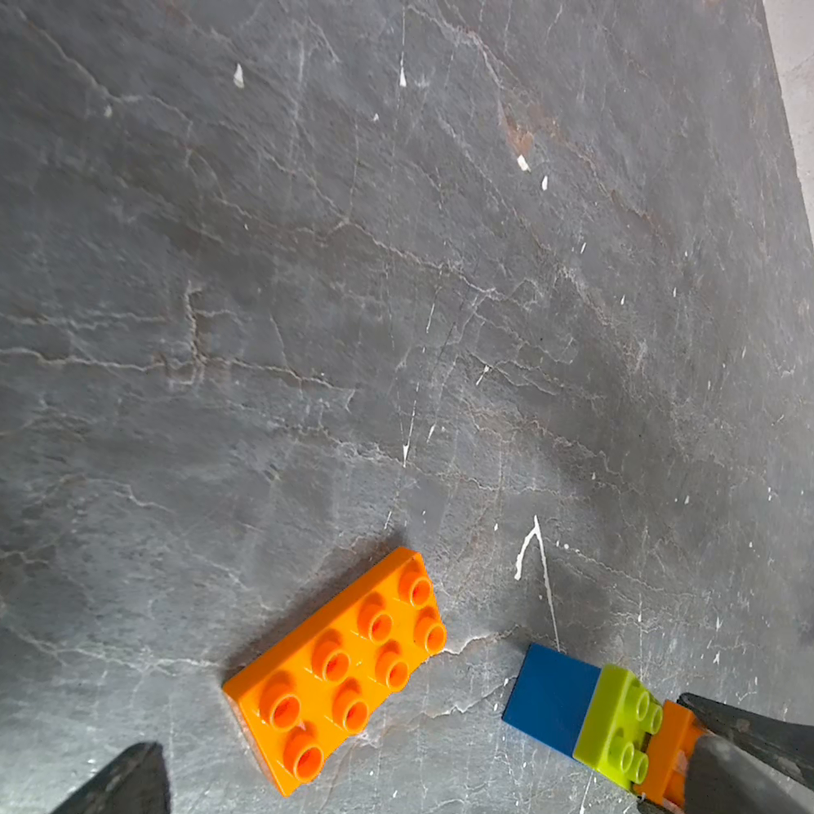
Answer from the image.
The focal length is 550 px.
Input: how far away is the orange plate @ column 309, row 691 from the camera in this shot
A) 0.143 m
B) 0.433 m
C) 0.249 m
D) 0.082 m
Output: A
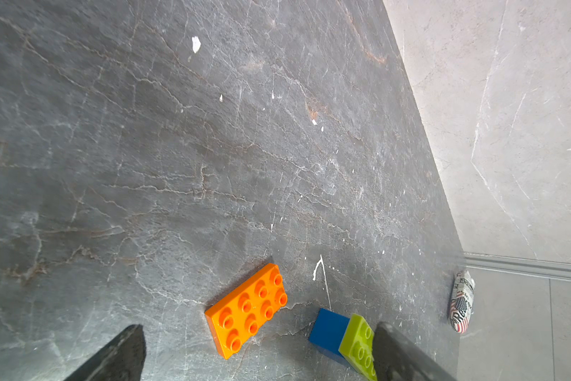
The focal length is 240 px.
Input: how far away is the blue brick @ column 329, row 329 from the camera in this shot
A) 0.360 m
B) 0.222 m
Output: B
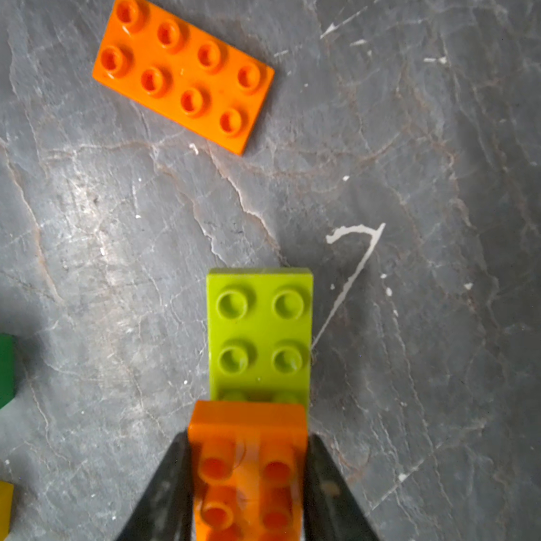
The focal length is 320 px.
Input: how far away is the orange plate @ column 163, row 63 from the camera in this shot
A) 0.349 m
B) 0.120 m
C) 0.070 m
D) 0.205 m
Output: B
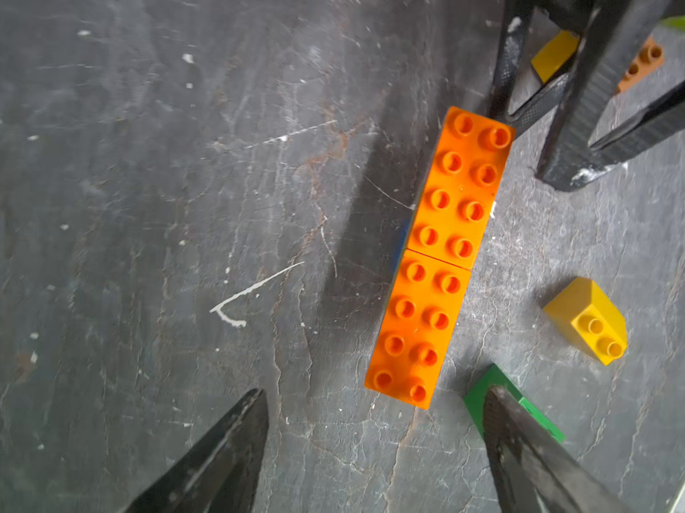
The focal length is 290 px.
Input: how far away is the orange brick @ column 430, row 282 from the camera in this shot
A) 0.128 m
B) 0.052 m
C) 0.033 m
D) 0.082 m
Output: A
